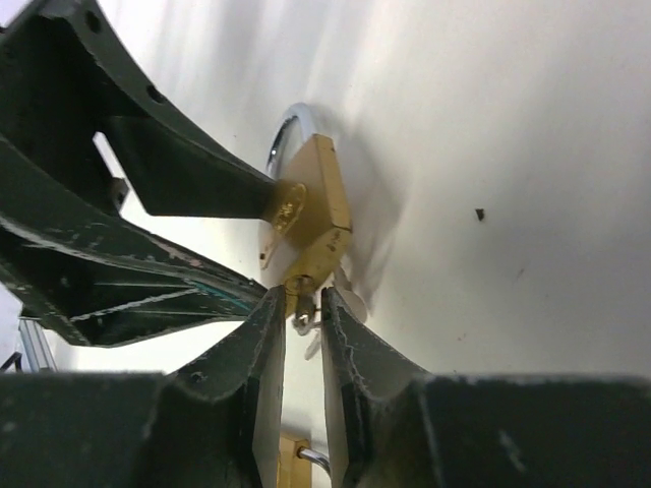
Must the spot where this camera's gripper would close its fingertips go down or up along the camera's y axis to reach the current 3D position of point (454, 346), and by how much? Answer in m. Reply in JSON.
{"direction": "down", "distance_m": 0.019}

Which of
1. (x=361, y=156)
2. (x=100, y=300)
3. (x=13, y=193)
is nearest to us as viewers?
(x=13, y=193)

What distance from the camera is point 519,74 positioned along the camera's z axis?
0.149 meters

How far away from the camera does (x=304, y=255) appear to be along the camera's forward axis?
0.162m

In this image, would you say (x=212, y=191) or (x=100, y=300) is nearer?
(x=100, y=300)

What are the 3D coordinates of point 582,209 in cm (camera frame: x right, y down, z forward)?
(7.6, -1.0, 13.2)

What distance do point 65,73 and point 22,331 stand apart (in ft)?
2.225

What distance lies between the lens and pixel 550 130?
14.0 cm

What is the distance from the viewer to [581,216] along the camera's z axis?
13.2 cm

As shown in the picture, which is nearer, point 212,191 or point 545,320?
point 545,320

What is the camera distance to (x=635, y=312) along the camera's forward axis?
0.397 feet

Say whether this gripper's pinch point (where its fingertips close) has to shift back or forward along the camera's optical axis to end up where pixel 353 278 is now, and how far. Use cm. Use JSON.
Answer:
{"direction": "forward", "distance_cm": 4.5}

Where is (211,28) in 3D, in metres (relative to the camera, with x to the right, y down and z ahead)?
(-0.082, -0.154, 0.310)

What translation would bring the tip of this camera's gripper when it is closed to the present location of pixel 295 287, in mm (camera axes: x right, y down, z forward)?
(-4, -1, 18)

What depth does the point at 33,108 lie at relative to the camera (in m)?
0.143

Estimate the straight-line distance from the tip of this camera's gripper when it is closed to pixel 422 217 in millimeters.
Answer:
57

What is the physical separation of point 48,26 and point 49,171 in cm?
4.9

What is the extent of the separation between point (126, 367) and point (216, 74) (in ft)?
0.830

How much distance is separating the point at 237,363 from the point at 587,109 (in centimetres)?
12.5

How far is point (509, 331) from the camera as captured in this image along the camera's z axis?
144 mm

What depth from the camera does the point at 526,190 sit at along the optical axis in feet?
0.473

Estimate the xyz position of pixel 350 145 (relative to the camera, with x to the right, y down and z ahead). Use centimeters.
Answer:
(1.1, -4.5, 20.2)

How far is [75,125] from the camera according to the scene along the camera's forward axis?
16.5cm

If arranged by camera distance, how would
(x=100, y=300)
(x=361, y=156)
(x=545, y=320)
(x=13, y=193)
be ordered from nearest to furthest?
(x=13, y=193) → (x=545, y=320) → (x=100, y=300) → (x=361, y=156)

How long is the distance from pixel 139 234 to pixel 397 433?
4.95 inches

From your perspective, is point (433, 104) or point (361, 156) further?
point (361, 156)
